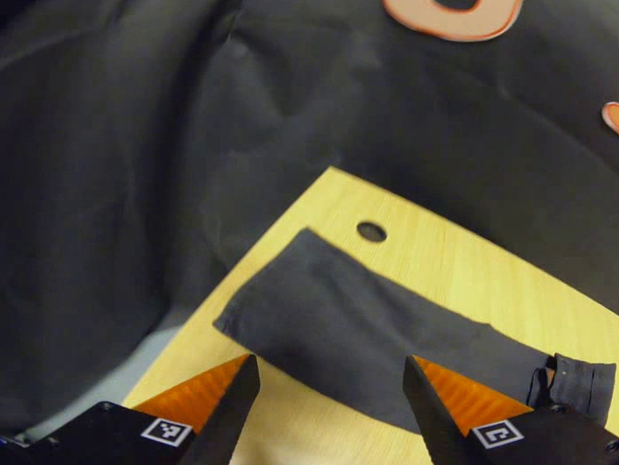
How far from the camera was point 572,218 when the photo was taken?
0.365 metres

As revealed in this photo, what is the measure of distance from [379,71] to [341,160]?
8.29 inches

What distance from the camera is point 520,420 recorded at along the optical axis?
54 mm

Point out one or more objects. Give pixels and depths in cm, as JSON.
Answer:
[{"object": "light wooden table", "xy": [475, 272], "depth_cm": 45.5}]

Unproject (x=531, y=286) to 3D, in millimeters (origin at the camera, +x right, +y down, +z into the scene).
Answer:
(455, 124, 444)

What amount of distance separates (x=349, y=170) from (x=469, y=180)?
0.232 meters

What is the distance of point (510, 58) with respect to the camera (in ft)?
0.886

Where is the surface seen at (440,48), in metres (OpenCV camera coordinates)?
(0.193, -0.329, 0.318)

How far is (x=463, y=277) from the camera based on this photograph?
0.443 meters

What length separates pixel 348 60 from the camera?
39.2 centimetres

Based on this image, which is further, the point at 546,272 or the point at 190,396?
the point at 546,272

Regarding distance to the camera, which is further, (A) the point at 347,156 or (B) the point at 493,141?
(A) the point at 347,156

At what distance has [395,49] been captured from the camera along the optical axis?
0.351 meters

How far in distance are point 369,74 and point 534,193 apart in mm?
376

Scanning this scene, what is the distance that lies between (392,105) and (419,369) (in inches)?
17.75

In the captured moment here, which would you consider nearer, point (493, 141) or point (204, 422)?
point (204, 422)

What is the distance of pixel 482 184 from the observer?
17.11 inches

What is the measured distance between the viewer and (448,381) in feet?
0.338
